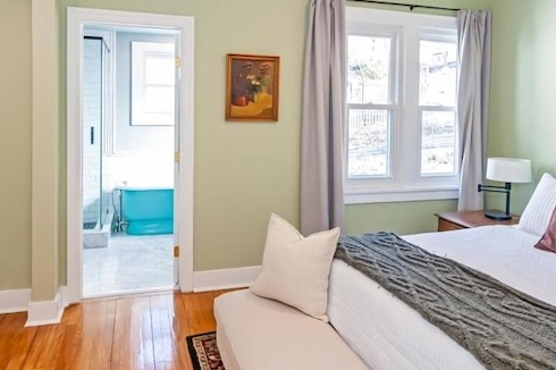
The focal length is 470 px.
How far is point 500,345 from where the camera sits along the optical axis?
1.43 m

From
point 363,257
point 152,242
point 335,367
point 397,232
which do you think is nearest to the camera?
point 335,367

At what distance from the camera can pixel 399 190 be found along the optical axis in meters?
4.18

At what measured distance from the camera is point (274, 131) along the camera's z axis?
375 centimetres

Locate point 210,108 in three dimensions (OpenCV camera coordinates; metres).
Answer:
(-0.52, -0.59, 3.58)

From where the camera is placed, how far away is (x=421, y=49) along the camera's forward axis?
4.16 meters

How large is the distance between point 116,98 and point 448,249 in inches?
182

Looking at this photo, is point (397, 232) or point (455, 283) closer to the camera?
point (455, 283)

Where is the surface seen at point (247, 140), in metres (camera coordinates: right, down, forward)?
(-0.24, -0.35, 3.69)

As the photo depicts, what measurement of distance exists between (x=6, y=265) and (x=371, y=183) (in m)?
2.90

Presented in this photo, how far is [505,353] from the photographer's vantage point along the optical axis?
1386 mm

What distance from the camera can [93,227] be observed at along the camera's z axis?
5.32 m

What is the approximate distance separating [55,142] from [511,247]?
9.46 ft

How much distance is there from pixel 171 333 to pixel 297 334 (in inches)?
46.8

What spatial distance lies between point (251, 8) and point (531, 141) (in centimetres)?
251

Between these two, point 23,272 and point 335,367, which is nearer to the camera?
point 335,367

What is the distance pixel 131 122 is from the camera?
232 inches

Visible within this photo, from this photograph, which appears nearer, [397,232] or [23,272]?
[23,272]

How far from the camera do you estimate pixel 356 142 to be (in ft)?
13.4

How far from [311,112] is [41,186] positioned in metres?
2.02

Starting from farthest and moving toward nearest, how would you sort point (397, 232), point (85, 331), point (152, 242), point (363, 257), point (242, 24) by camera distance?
1. point (152, 242)
2. point (397, 232)
3. point (242, 24)
4. point (85, 331)
5. point (363, 257)

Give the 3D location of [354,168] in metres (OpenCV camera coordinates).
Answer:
(0.67, -0.15, 4.11)

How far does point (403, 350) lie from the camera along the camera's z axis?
1671mm
